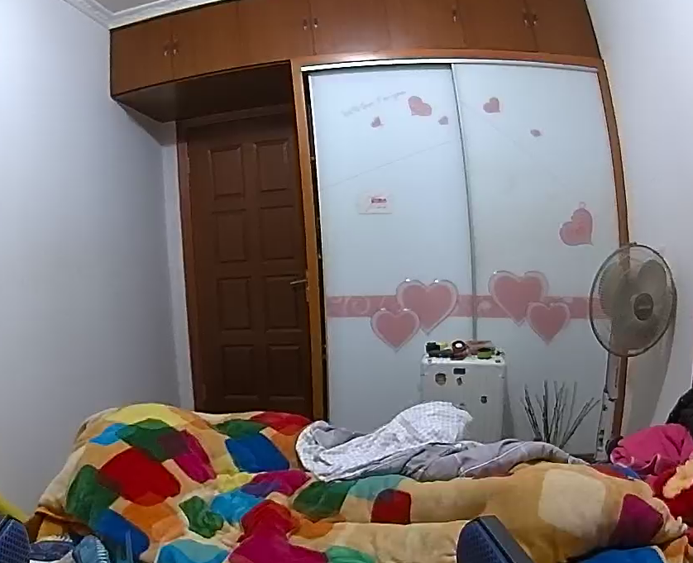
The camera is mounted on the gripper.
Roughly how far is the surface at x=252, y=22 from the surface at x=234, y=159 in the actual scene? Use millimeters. 959
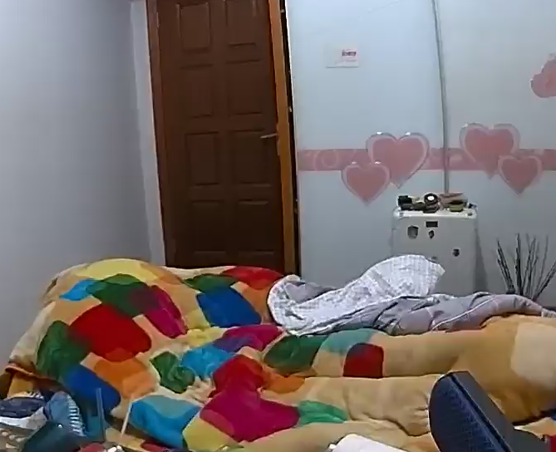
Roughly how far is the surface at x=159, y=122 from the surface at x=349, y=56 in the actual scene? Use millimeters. 1400
